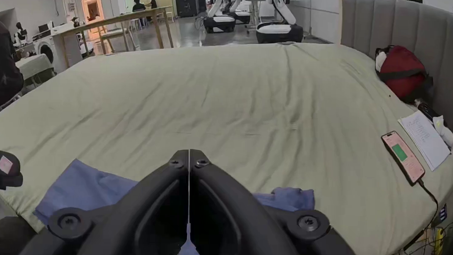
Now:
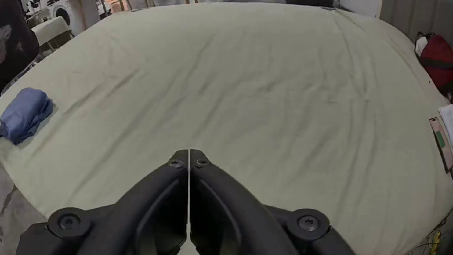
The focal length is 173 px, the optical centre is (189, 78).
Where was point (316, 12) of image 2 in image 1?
[271, 47]
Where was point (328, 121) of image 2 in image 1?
[241, 151]
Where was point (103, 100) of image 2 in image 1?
[67, 132]
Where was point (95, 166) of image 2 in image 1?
[54, 178]
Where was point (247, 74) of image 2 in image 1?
[179, 113]
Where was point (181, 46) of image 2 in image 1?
[135, 90]
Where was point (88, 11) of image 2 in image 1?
[71, 50]
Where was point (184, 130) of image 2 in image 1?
[118, 156]
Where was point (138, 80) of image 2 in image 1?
[96, 118]
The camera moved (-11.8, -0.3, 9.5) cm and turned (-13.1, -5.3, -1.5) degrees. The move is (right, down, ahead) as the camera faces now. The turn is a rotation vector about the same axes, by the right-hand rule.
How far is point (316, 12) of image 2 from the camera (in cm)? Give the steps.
Same point in image 1: (271, 47)
Lens distortion: too large to triangulate
Depth by eye ≈ 72.0 cm
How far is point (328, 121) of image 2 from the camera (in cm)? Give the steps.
Same point in image 1: (241, 151)
Lens distortion: too large to triangulate
Depth by eye ≈ 23.9 cm
